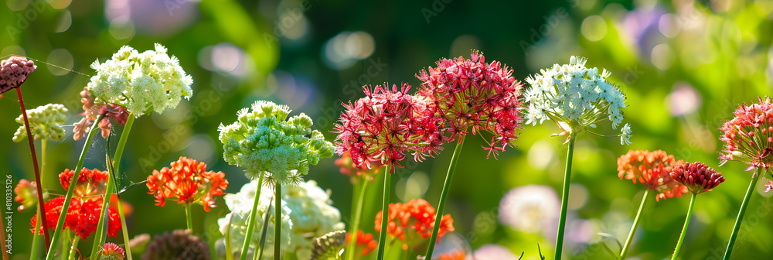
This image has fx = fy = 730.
<question>is the red spherical flower head at [475, 97] thinner than 10 cm across</question>
<answer>Yep</answer>
<question>Tell me if the orange flower cluster at [82, 204] would slide into a 8 cm opening without touching the sides.</question>
<answer>Yep</answer>
<question>How wide do my fingers need to spread to hold the white umbel flower at [574, 97]?</question>
<answer>Maybe 5.4 cm.</answer>
<question>Say the depth of the orange flower cluster at [82, 204].</question>
<answer>42.7 cm, roughly.</answer>
